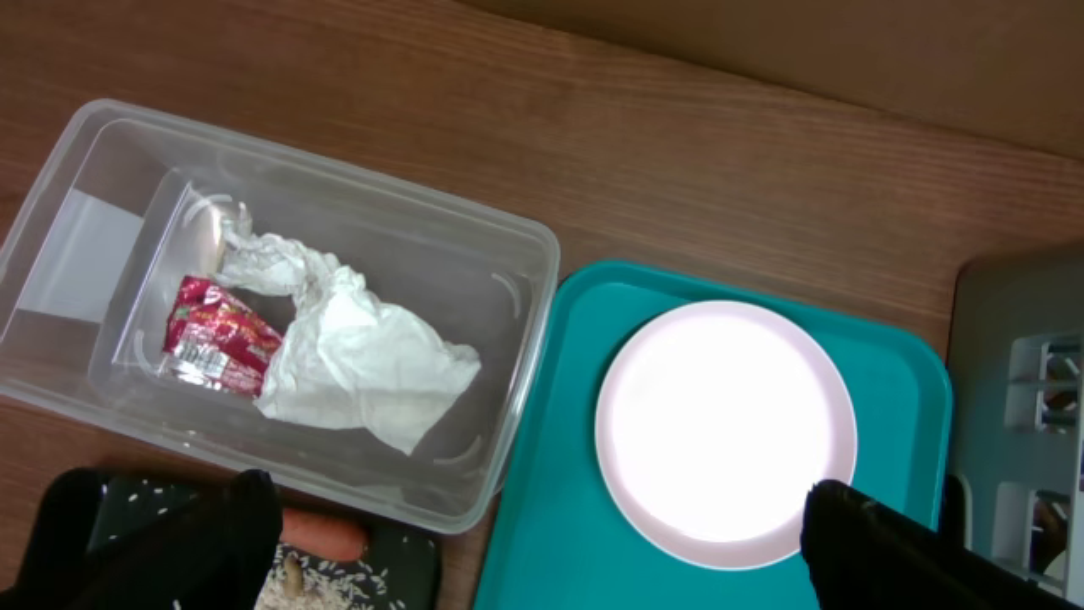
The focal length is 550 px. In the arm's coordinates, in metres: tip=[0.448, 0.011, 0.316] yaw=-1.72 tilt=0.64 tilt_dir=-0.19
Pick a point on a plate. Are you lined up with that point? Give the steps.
Plate: at (724, 415)
Where the gripper would land if lowered vertically: (526, 430)
Offset right in the image: about 0.146 m
Offset up in the image: about 0.012 m
Image right, in the arm's axes = (cos(yaw), sin(yaw)) = (cos(-1.72), sin(-1.72)) = (-0.149, -0.989)
Image up, in the arm's axes = (-sin(yaw), cos(yaw)) = (0.989, -0.149)
Move = offset right * image right + offset up * image up = 0.146 * (-0.149, -0.989) + 0.012 * (0.989, -0.149) = (-0.010, -0.146) m
Target = tip + move = (0.448, 0.011) + (-0.010, -0.146) = (0.438, -0.135) m
Distance to move = sqrt((-0.010)^2 + (-0.146)^2) = 0.146 m
Lined up (within 0.02 m)? 0.146 >= 0.02, so no
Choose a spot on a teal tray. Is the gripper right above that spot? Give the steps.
Teal tray: at (569, 560)
Where the gripper would land if lowered vertically: (526, 430)
Offset right in the image: about 0.033 m
Offset up in the image: about -0.090 m
Image right, in the arm's axes = (cos(yaw), sin(yaw)) = (cos(-1.72), sin(-1.72)) = (-0.149, -0.989)
Image up, in the arm's axes = (-sin(yaw), cos(yaw)) = (0.989, -0.149)
Move = offset right * image right + offset up * image up = 0.033 * (-0.149, -0.989) + (-0.090) * (0.989, -0.149) = (-0.094, -0.019) m
Target = tip + move = (0.448, 0.011) + (-0.094, -0.019) = (0.354, -0.008) m
Distance to move = sqrt((-0.094)^2 + (-0.019)^2) = 0.096 m
Lined up (within 0.02 m)? 0.096 >= 0.02, so no
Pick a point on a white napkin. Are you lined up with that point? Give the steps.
White napkin: at (366, 371)
Where the gripper would land if lowered vertically: (526, 430)
Offset right in the image: about -0.110 m
Offset up in the image: about 0.039 m
Image right, in the arm's axes = (cos(yaw), sin(yaw)) = (cos(-1.72), sin(-1.72)) = (-0.149, -0.989)
Image up, in the arm's axes = (-sin(yaw), cos(yaw)) = (0.989, -0.149)
Move = offset right * image right + offset up * image up = -0.110 * (-0.149, -0.989) + 0.039 * (0.989, -0.149) = (0.055, 0.103) m
Target = tip + move = (0.448, 0.011) + (0.055, 0.103) = (0.503, 0.114) m
Distance to move = sqrt(0.055^2 + 0.103^2) = 0.117 m
Lined up (within 0.02 m)? 0.117 >= 0.02, so no
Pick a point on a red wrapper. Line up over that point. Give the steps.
Red wrapper: at (221, 346)
Where the gripper would land if lowered vertically: (526, 430)
Offset right in the image: about -0.215 m
Offset up in the image: about 0.056 m
Image right, in the arm's axes = (cos(yaw), sin(yaw)) = (cos(-1.72), sin(-1.72)) = (-0.149, -0.989)
Image up, in the arm's axes = (-sin(yaw), cos(yaw)) = (0.989, -0.149)
Move = offset right * image right + offset up * image up = -0.215 * (-0.149, -0.989) + 0.056 * (0.989, -0.149) = (0.087, 0.204) m
Target = tip + move = (0.448, 0.011) + (0.087, 0.204) = (0.535, 0.215) m
Distance to move = sqrt(0.087^2 + 0.204^2) = 0.222 m
Already lined up (within 0.02 m)? 0.222 >= 0.02, so no
